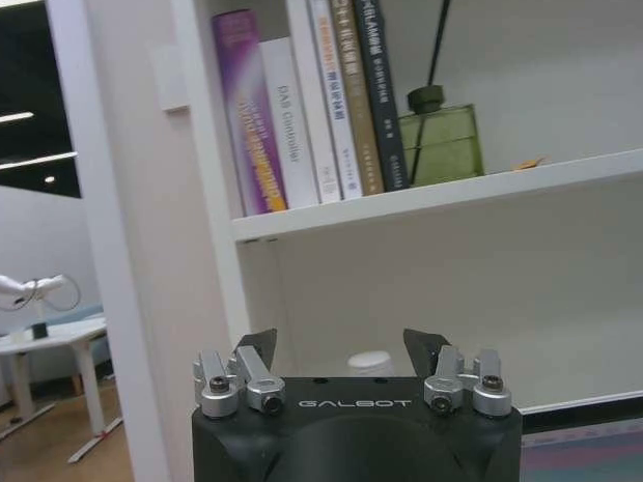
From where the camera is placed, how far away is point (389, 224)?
571mm

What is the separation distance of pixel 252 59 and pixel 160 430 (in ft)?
1.677

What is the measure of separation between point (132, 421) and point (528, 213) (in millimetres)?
632

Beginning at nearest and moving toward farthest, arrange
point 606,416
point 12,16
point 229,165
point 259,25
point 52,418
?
1. point 606,416
2. point 229,165
3. point 259,25
4. point 52,418
5. point 12,16

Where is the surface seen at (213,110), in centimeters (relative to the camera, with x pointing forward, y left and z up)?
(34.2, 9.0, 10.9)

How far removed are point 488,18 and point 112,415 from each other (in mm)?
3473

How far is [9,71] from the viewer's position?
4.319 metres

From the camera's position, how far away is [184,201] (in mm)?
587

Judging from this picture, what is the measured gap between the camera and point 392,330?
57.2cm

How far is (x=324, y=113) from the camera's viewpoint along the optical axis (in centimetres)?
38.8

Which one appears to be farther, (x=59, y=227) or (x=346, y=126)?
(x=59, y=227)

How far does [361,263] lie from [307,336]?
12.7 cm

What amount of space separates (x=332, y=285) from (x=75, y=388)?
157.23 inches

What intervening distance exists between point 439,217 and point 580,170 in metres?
0.244

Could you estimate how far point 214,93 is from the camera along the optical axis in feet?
1.171

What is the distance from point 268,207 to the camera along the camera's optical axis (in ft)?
1.301

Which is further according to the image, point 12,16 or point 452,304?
point 12,16

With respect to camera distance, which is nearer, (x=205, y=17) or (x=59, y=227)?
(x=205, y=17)

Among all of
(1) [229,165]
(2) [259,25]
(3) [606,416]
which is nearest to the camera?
(3) [606,416]

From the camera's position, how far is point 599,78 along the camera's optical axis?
56.9cm

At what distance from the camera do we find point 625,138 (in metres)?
0.569

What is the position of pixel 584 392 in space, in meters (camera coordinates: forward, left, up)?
(0.571, -0.370, -0.213)

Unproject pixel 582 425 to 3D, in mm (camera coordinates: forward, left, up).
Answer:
(204, -132, -93)
